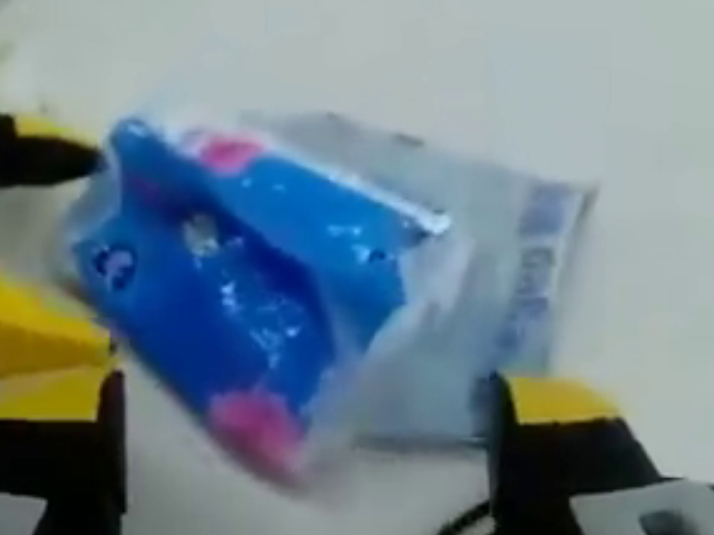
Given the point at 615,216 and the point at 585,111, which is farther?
the point at 585,111

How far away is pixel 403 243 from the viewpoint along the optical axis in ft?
0.568

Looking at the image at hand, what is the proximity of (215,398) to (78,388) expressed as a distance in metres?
0.071

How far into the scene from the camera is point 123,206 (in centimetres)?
20.6

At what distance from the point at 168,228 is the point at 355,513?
124mm

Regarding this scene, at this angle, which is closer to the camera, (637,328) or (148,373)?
(637,328)

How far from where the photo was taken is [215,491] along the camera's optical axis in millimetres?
166

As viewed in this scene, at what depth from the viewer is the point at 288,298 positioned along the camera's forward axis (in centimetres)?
16.8

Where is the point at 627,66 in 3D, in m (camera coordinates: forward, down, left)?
(0.239, -0.096, -0.146)

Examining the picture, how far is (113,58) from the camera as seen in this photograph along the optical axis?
13.46 inches

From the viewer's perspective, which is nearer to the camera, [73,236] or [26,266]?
[73,236]

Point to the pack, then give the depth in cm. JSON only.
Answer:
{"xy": [265, 271], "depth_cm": 17.2}

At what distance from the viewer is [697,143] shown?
0.204m

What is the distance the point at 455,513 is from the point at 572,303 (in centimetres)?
8.2

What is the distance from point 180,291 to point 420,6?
0.766 ft

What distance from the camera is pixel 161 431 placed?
18.0cm

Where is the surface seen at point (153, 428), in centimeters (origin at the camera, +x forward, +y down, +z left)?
(18.2, 6.3, 7.3)

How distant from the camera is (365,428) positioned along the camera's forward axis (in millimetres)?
165
